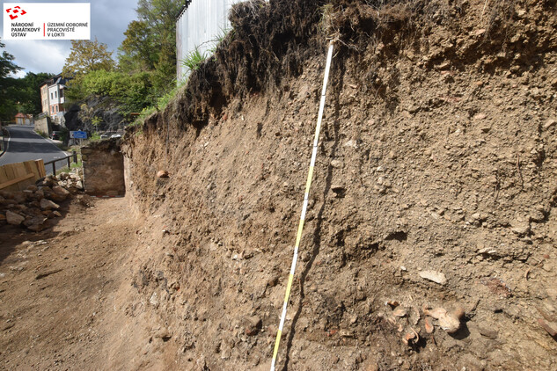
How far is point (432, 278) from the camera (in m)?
2.201
